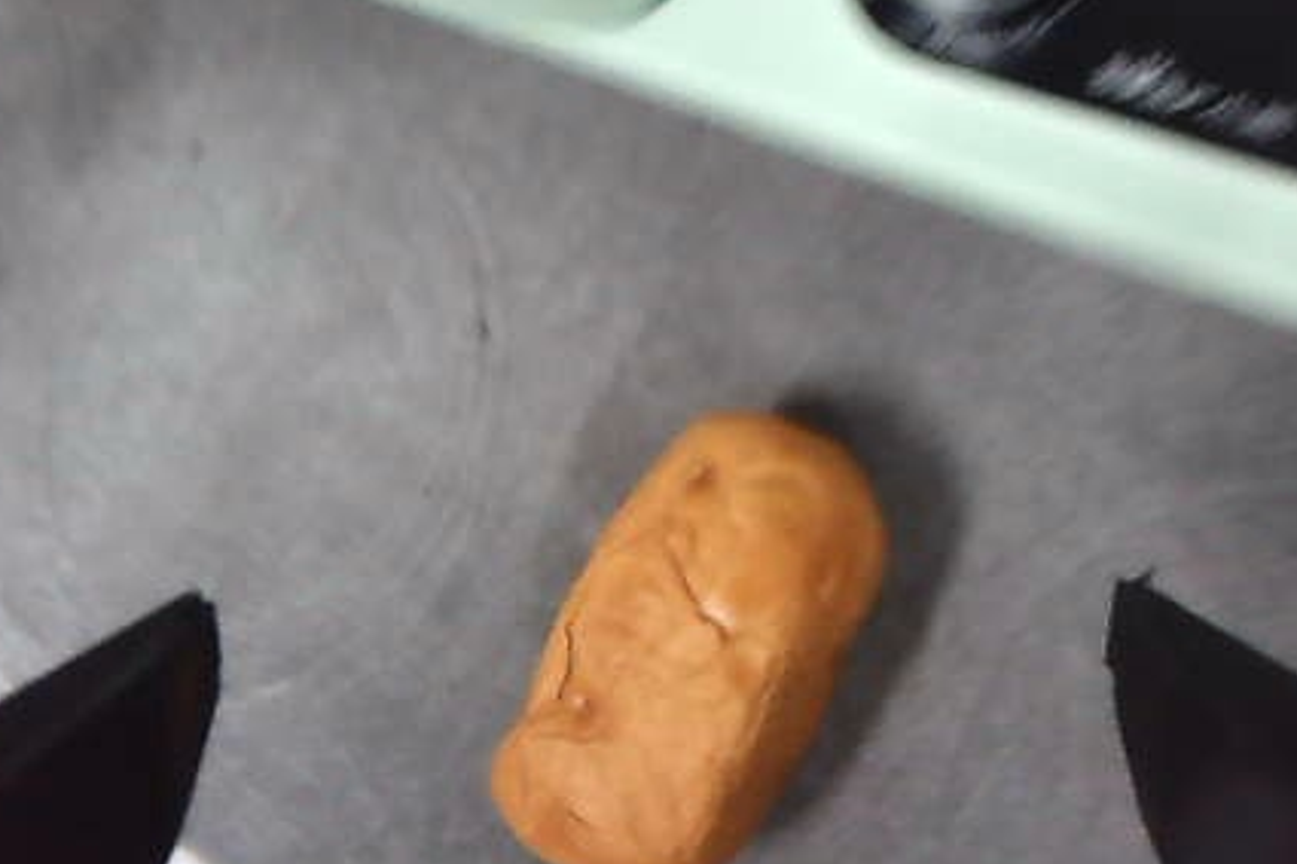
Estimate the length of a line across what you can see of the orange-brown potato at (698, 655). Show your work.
True span ≈ 5.2 cm
Opposite edges: (568, 598), (822, 711)
Span in the image = √((822 − 568)² + (711 − 598)²) = 278 px
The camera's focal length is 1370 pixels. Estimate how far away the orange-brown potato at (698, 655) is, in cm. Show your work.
Distance from the camera = focal length × true span / span in the image = 1370 × 5.2 / 278 = 25.6 cm
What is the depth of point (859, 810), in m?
0.272
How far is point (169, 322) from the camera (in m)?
0.374
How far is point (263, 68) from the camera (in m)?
0.380
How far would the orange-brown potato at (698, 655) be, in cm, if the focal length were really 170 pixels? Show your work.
Distance from the camera = focal length × true span / span in the image = 170 × 5.2 / 278 = 3.2 cm
